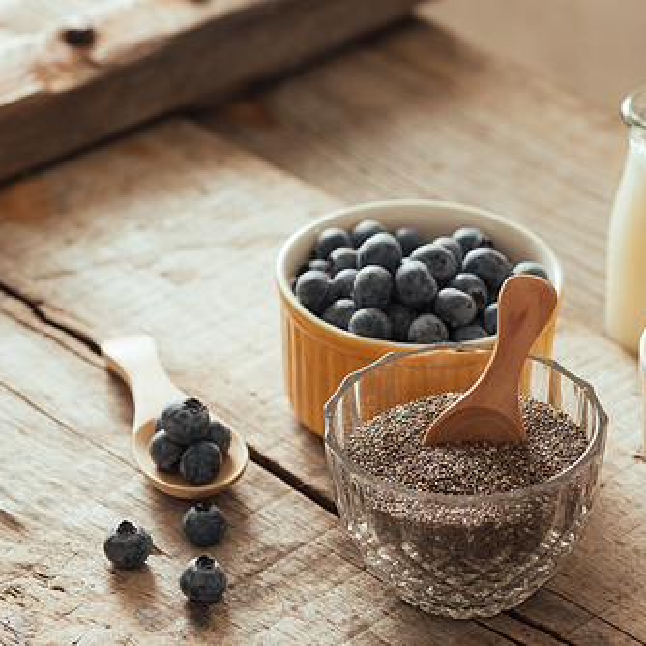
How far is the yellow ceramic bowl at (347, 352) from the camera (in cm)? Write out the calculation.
Edge pixels: (287, 396), (555, 253)
Actual span ≈ 11.5 cm
Span in pixels = √((555 - 287)² + (396 - 253)²) = 304 px
Focal length ≈ 2420 px
Distance = focal length · actual span / span in pixels = 2420 · 11.5 / 304 = 91.5 cm
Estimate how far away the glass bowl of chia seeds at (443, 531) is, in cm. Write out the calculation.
Edge pixels: (324, 448), (605, 448)
Actual span ≈ 9.6 cm
Span in pixels = 605 - 324 = 281 px
Distance = focal length · actual span / span in pixels = 2420 · 9.6 / 281 = 82.7 cm
